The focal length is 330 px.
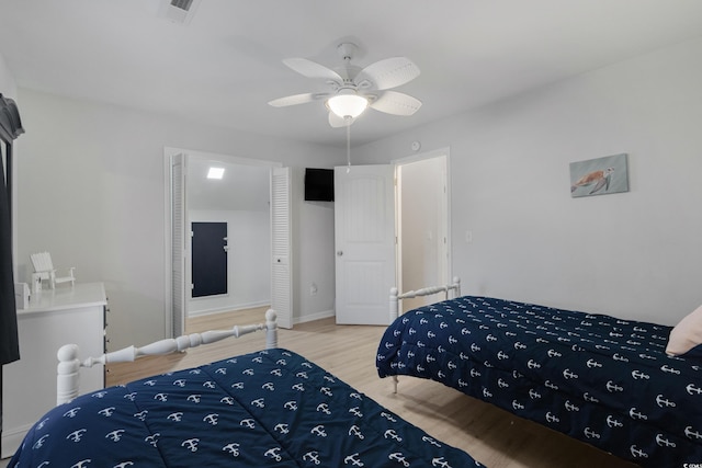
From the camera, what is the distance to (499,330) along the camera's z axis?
6.55 feet

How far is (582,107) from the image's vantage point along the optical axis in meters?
2.70

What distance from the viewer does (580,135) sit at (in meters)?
2.71

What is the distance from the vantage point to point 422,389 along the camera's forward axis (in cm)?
261

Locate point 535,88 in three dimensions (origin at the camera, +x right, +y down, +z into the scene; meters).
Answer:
(1.66, -1.31, 2.94)

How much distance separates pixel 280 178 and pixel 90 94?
2036mm

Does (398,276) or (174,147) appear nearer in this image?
(174,147)

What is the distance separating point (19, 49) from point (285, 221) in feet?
8.97

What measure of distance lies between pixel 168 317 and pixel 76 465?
299 centimetres

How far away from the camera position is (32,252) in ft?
9.39

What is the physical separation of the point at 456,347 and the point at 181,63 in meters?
2.78

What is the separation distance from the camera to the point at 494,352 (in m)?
1.91

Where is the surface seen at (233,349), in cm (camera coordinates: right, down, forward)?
(-126, 123, 350)

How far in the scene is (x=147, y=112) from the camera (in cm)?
342

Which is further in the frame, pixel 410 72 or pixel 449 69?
pixel 449 69

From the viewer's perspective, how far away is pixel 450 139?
12.1ft

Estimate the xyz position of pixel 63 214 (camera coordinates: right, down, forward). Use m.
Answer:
(-2.64, -0.18, 3.00)

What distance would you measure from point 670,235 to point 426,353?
6.29ft

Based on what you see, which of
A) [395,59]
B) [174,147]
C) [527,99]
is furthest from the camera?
[174,147]

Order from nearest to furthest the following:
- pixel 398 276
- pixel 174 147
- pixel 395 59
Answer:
pixel 395 59
pixel 174 147
pixel 398 276

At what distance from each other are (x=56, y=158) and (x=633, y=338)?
181 inches

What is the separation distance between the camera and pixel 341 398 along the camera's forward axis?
1227 mm

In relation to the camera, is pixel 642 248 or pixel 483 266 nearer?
pixel 642 248
